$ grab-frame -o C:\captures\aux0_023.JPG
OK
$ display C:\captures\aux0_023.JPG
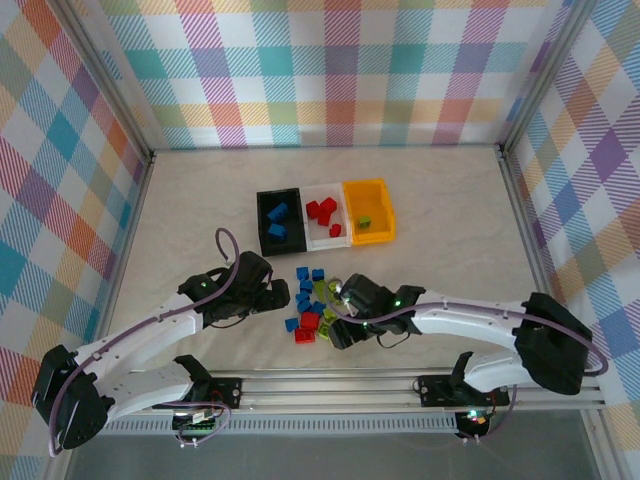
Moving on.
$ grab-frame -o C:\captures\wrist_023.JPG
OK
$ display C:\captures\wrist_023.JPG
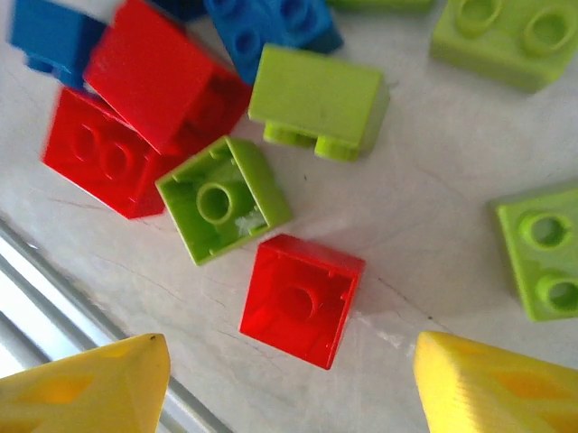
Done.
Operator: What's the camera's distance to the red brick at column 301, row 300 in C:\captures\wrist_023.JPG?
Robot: 11.3 cm
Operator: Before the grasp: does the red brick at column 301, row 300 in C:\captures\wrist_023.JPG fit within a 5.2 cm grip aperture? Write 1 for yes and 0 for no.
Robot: 1
